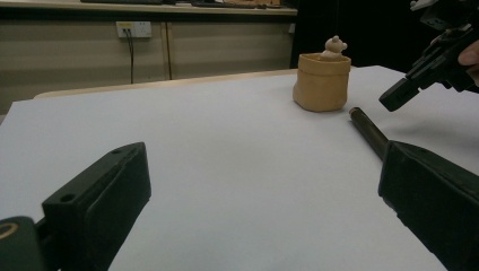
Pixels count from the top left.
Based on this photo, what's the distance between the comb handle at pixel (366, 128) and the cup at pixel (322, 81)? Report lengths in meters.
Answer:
0.092 m.
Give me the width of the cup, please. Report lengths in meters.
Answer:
0.075 m.
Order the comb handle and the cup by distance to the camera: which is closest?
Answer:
The comb handle.
